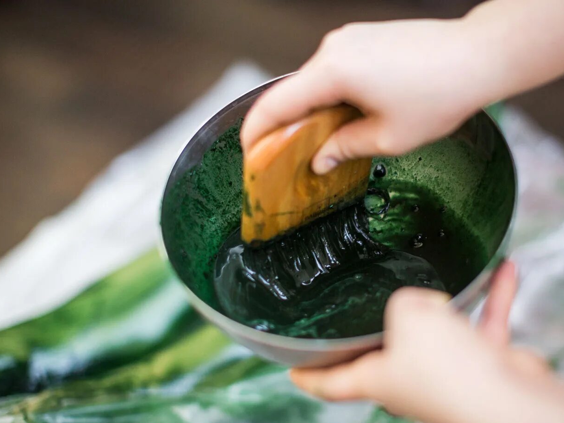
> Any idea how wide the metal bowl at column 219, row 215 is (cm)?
20 cm
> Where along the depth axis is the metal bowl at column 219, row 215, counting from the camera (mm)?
501 mm
